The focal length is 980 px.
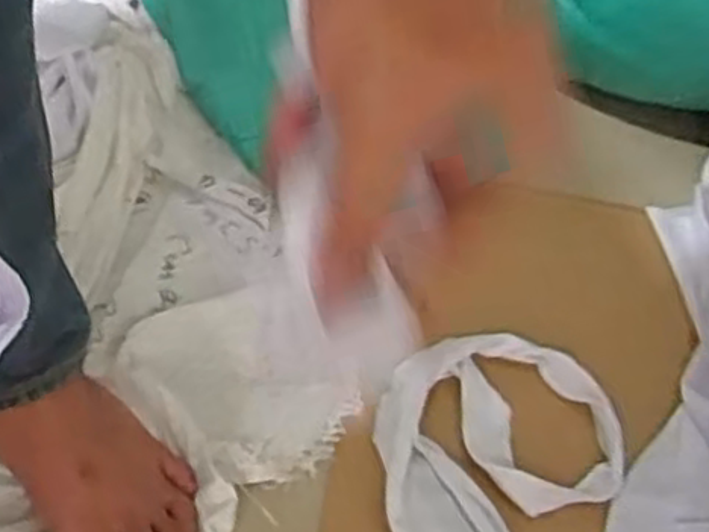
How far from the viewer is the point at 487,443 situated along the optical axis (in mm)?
723

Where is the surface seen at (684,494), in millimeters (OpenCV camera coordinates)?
(216, 157, 706)

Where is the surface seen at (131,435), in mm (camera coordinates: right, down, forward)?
(-153, 116, 646)

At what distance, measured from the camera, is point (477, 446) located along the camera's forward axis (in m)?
0.720

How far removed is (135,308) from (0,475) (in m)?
0.170

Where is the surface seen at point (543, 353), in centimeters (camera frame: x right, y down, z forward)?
(13.5, 6.9, 77.5)

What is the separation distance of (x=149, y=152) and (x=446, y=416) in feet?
1.097

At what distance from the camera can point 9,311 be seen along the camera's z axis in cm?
35.1

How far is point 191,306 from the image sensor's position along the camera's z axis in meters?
0.729

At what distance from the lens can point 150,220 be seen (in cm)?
79.8

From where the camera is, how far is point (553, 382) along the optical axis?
2.527ft

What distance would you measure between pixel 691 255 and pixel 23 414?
55.3 cm

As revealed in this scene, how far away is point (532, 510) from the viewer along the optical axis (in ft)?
2.298

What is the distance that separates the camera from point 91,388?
0.653 metres

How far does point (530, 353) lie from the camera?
0.773 meters
